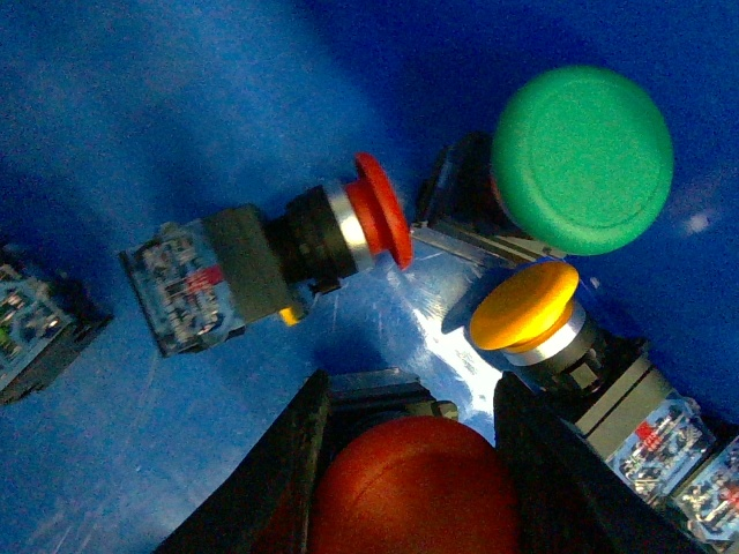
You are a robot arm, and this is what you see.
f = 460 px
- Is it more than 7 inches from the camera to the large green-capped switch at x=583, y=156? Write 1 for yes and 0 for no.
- 0
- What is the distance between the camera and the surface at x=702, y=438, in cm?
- approximately 14.2 centimetres
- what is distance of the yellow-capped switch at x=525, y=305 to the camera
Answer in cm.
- approximately 13.4 centimetres
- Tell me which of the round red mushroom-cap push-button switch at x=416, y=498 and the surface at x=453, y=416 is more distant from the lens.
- the surface at x=453, y=416
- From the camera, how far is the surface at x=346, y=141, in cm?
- approximately 15.8 centimetres
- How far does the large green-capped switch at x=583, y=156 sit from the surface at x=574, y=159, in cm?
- approximately 0.2 centimetres
